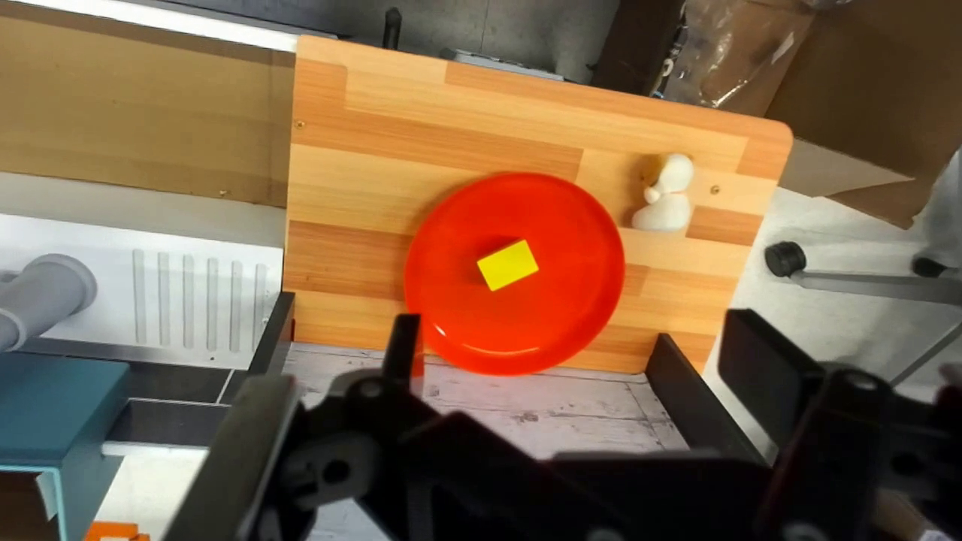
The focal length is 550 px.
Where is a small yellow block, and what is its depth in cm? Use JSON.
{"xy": [508, 264], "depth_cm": 44.4}
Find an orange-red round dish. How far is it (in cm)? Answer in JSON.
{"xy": [556, 319], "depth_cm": 49.0}
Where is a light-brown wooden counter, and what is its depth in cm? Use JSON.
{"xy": [391, 173], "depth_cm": 42.8}
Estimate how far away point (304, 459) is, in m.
0.108
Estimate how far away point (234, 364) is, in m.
0.476
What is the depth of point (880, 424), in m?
0.101
